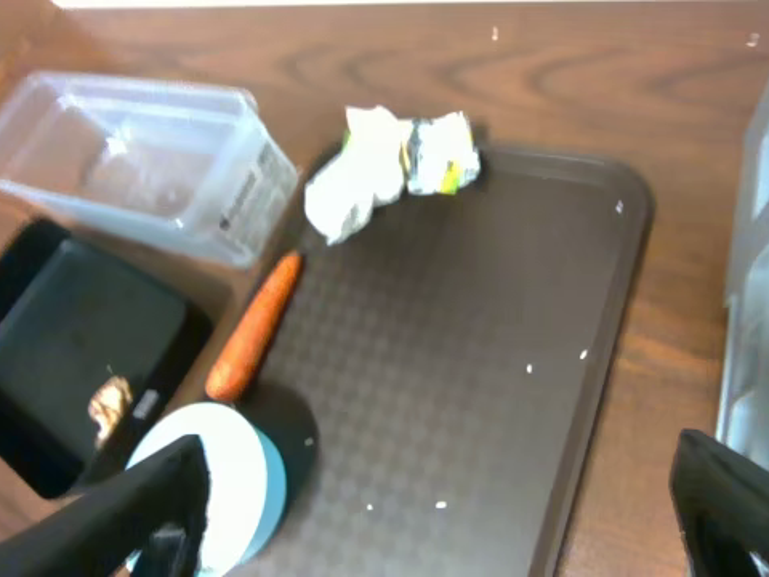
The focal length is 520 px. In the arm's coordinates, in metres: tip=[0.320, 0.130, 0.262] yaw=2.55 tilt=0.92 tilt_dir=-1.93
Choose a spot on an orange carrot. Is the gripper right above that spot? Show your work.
Orange carrot: at (237, 361)
Where the gripper would land: (571, 523)
Offset right in the picture: about -0.245 m
Offset up in the picture: about 0.116 m
Picture right, in the arm's axes = (cos(yaw), sin(yaw)) = (cos(2.55), sin(2.55)) = (-0.830, 0.558)
Picture up, in the arm's axes = (-sin(yaw), cos(yaw)) = (-0.558, -0.830)
Move = offset right * picture right + offset up * picture up = -0.245 * (-0.830, 0.558) + 0.116 * (-0.558, -0.830) = (0.139, -0.233) m
New position = tip + move = (0.320, 0.130) + (0.139, -0.233) = (0.459, -0.103) m
Length of the move = sqrt(0.139^2 + (-0.233)^2) = 0.271 m
Lined up (within 0.02 m)? 0.271 >= 0.02, so no
